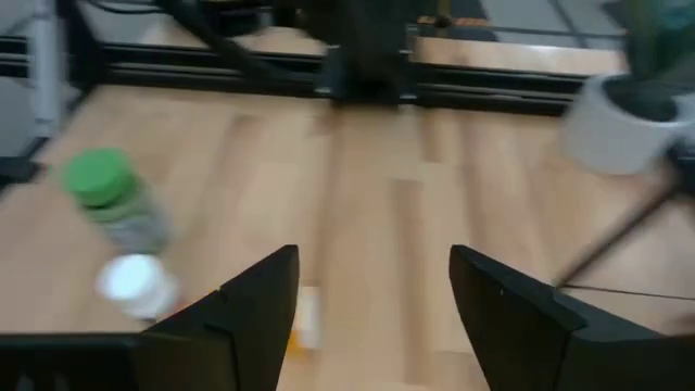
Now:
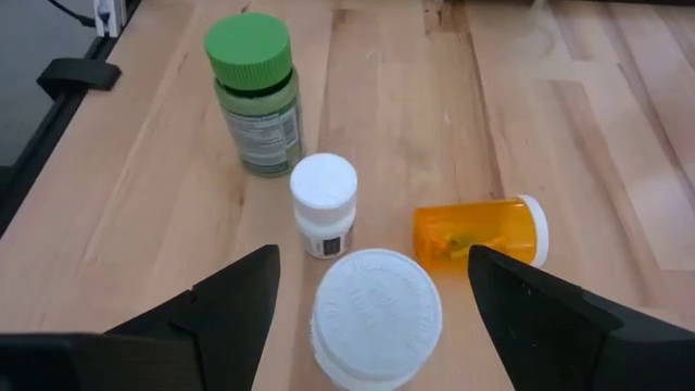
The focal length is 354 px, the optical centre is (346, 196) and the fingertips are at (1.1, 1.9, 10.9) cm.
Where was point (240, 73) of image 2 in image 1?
[85, 195]
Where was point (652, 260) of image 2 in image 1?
[428, 342]
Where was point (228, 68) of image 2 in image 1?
[75, 193]
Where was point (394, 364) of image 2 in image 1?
out of view
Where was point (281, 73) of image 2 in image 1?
[110, 195]
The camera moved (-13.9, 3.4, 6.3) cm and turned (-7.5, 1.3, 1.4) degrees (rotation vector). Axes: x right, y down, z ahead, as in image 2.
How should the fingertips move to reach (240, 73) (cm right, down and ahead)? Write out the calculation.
Same point in image 1: (85, 195)
Lens distortion: small
With the camera's turn undone = (85, 195) rotated by (7.5, -1.3, -1.4) degrees = (70, 155)
Shift in x = 70 − 240 = -170 px
Pixels from centre = 70 − 346 = -276 px
Depth = (focal length × move right − pixels from centre × move ahead) ÷ shift = (354 × (-13.9) − (-276) × 6.3) ÷ (-170) = (-4920.6 − (-1738.8)) ÷ (-170) = -3181.8 ÷ (-170) = 18.7 cm
Right of the camera = (x − centre x) × depth ÷ focal length = (240 − 346) × 18.7 ÷ 354 = -5.6 cm
Down from the camera = (y − centre y) × depth ÷ focal length = (73 − 196) × 18.7 ÷ 354 = -6.5 cm
Offset = (right, down, depth) − fingertips = (-5.6, -6.5, 18.7) − (1.1, 1.9, 10.9) = (-6.7, -8.4, 7.8) cm
If I closed now, would that point be between the fingertips? no
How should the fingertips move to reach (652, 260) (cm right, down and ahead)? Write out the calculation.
Same point in image 1: (428, 342)
Lens distortion: small
With the camera's turn undone = (428, 342) rotated by (7.5, -1.3, -1.4) degrees = (419, 288)
Shift in x = 419 − 652 = -233 px
Pixels from centre = 419 − 346 = 73 px
Depth = (focal length × move right − pixels from centre × move ahead) ÷ shift = (354 × (-13.9) − 73 × 6.3) ÷ (-233) = (-4920.6 − 459.9) ÷ (-233) = -5380.5 ÷ (-233) = 23.1 cm
Right of the camera ≈ 20.2 cm
Down from the camera ≈ 4.2 cm
Offset = (right, down, depth) − fingertips = (20.2, 4.2, 23.1) − (1.1, 1.9, 10.9) = (19.1, 2.3, 12.2) cm
If I closed now, would that point be between the fingertips? no
